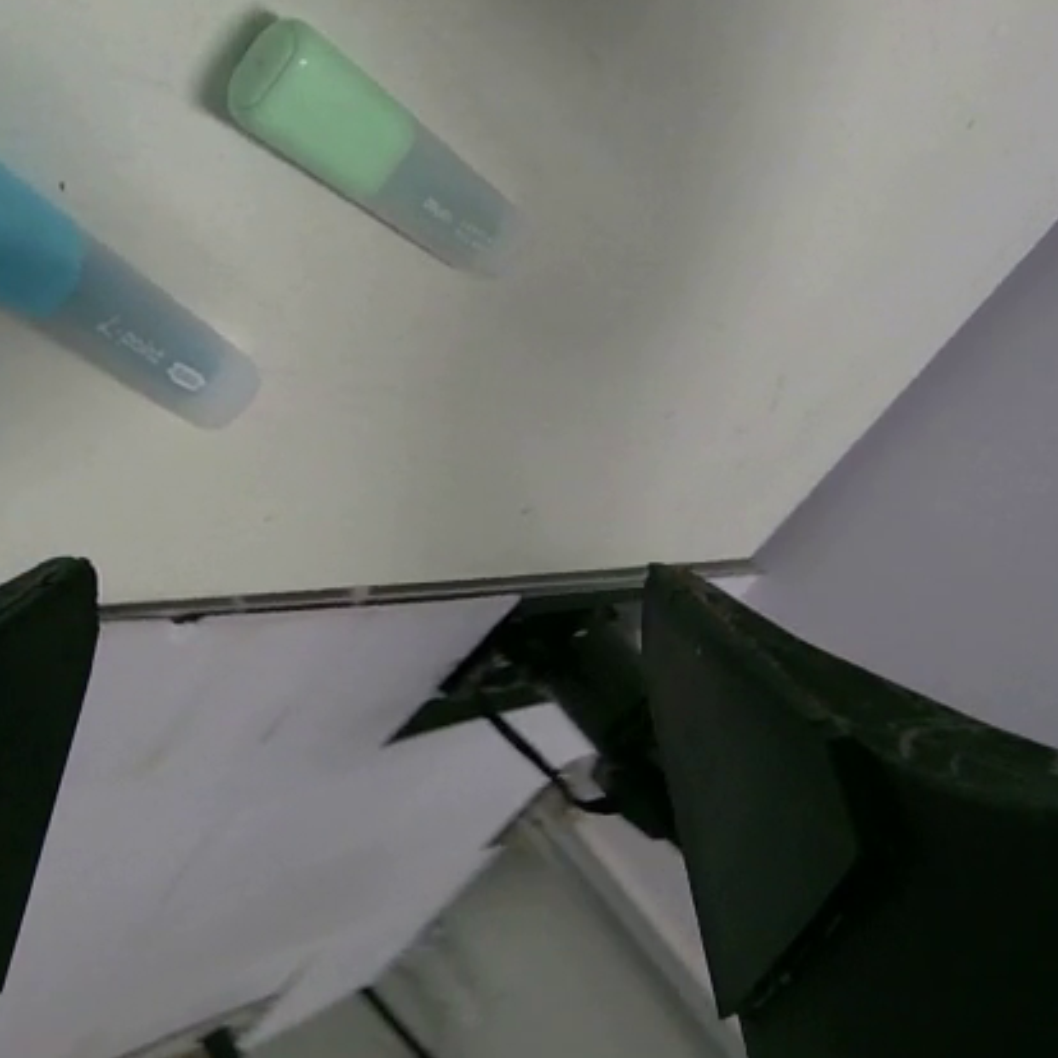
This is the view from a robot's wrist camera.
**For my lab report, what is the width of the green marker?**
Approximately 23 mm.

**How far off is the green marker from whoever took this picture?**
Approximately 201 mm.

